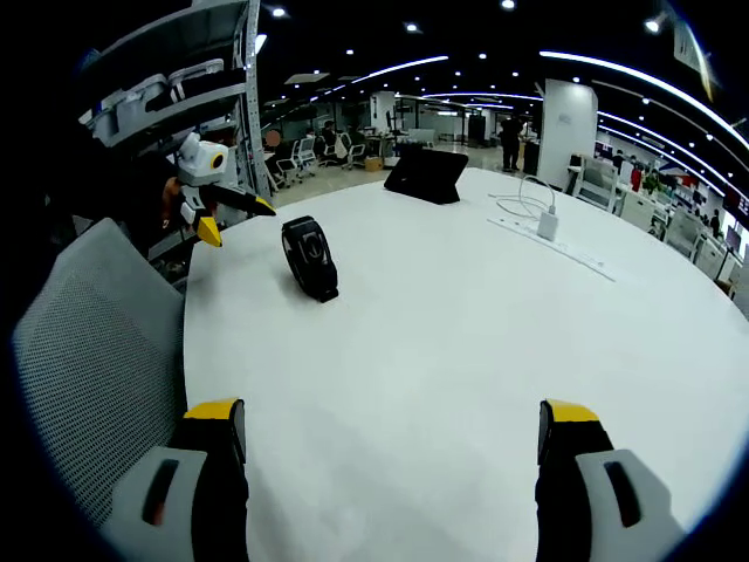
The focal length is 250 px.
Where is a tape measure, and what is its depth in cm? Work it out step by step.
Pixel: (310, 258)
Opposite edges: (296, 219), (323, 301)
Size in pixels = sqrt((323 - 296)^2 + (301 - 219)^2) = 86 px
True size: about 10.3 cm
Distance = focal length * true size / size in pixels = 250 * 10.3 / 86 = 29.9 cm
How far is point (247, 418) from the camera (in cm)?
16.9
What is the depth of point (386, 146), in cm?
460.0
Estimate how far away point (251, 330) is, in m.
0.256
